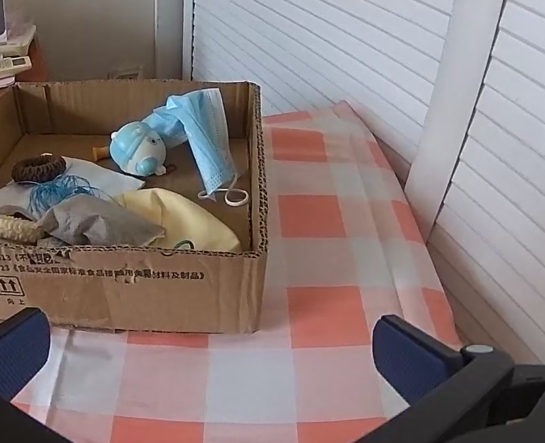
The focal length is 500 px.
From the camera, how far is the point at (434, 185)?
(1) 10.9 inches
(2) 31.6 inches
(3) 18.6 inches
(4) 6.4 inches
Answer:
3
What's nearer the camera in this picture, the point at (208, 71) or the point at (241, 134)?
(1) the point at (208, 71)
(2) the point at (241, 134)
Answer:
2
What's the depth to the point at (54, 205)?
(1) 4.3 inches
(2) 8.0 inches
(3) 14.9 inches
Answer:
3
Distance of the point at (247, 307) relative to the point at (241, 134)?
(1) 14.9 inches
(2) 6.5 inches
(3) 9.8 inches
(4) 4.3 inches
Answer:
3
Which one is more in the foreground, the point at (407, 91) or the point at (500, 85)?
(1) the point at (500, 85)
(2) the point at (407, 91)
Answer:
1
Estimate how far from the lens the point at (247, 307) is.
(1) 12.4 inches
(2) 20.6 inches
Answer:
1
